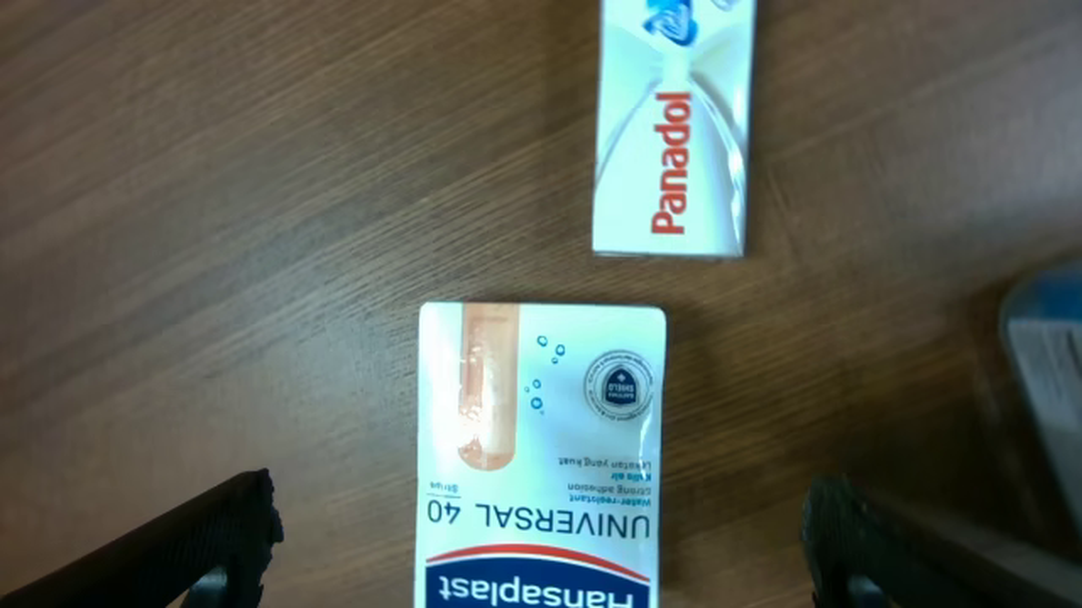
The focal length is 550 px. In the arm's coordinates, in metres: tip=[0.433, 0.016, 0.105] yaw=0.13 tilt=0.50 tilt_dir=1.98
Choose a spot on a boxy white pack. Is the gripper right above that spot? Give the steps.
Boxy white pack: at (538, 372)
Where the gripper would land: (575, 417)
Error right in the image ≈ -0.012 m
Error up in the image ≈ 0.015 m
Image right, in the arm's axes = (cos(yaw), sin(yaw)) = (cos(0.13), sin(0.13)) = (0.992, 0.130)
Image up, in the arm's axes = (-sin(yaw), cos(yaw)) = (-0.130, 0.992)
Move = error right × image right + error up × image up = -0.012 × (0.992, 0.130) + 0.015 × (-0.130, 0.992) = (-0.014, 0.013) m
New position = tip + move = (0.433, 0.016) + (-0.014, 0.013) = (0.419, 0.029) m
Length of the move = √((-0.014)² + 0.013²) = 0.019 m
Lined up (within 0.02 m)? 0.019 < 0.02, so yes
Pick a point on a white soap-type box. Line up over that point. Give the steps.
White soap-type box: at (678, 43)
Where the gripper would land: (575, 417)
Error right in the image ≈ 0.032 m
Error up in the image ≈ 0.124 m
Image right, in the arm's axes = (cos(yaw), sin(yaw)) = (cos(0.13), sin(0.13)) = (0.992, 0.130)
Image up, in the arm's axes = (-sin(yaw), cos(yaw)) = (-0.130, 0.992)
Move = error right × image right + error up × image up = 0.032 × (0.992, 0.130) + 0.124 × (-0.130, 0.992) = (0.016, 0.127) m
New position = tip + move = (0.433, 0.016) + (0.016, 0.127) = (0.449, 0.143) m
Length of the move = √(0.016² + 0.127²) = 0.128 m
Lined up already (within 0.02 m)? 0.128 ≥ 0.02, so no
